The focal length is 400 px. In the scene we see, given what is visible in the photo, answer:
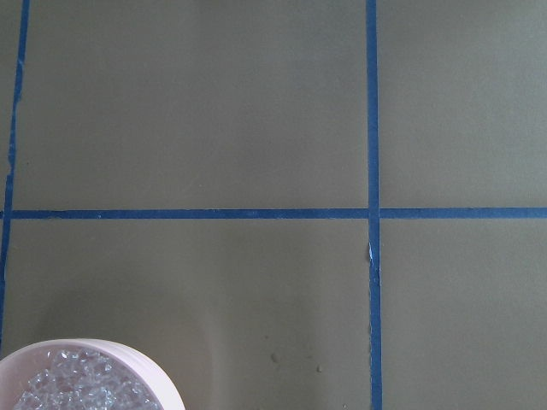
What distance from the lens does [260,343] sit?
393mm

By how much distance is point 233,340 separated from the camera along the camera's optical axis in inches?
15.62

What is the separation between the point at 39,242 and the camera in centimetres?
43.8

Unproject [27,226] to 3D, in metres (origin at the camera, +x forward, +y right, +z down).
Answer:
(0.442, -0.277, 0.026)

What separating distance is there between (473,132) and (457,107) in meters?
0.030

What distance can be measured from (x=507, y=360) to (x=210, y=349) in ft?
0.920

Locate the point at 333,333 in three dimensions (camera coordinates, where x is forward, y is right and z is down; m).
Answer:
(0.384, 0.058, 0.126)

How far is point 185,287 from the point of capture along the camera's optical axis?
0.410m

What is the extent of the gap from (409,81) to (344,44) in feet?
0.255

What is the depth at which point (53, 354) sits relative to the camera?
0.363 meters

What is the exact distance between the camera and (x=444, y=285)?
1.229 feet

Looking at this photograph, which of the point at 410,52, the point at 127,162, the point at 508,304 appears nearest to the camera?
the point at 508,304

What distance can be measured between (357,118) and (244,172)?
0.128 meters

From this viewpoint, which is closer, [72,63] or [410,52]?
[410,52]

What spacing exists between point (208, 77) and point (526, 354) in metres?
0.414

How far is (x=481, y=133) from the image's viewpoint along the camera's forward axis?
1.257ft

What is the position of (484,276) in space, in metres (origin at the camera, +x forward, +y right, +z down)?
(0.370, 0.197, 0.068)

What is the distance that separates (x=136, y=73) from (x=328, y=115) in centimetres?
22.0

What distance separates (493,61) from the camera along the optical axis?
38.8cm

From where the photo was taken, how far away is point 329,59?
1.351 ft

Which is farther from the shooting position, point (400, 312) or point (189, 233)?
point (189, 233)

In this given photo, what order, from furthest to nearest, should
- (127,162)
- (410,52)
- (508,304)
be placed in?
(127,162), (410,52), (508,304)

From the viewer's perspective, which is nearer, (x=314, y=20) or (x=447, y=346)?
(x=447, y=346)
